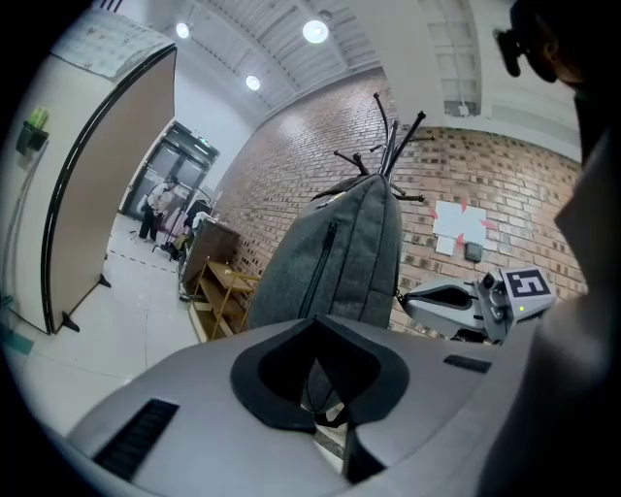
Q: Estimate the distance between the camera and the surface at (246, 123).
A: Approx. 11.3 feet
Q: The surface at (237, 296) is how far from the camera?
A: Approx. 4.2 feet
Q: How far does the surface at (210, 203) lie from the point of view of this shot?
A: Approx. 9.8 feet
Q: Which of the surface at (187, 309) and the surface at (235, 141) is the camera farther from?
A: The surface at (235, 141)
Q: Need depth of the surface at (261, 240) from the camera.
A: Approx. 4.8 feet
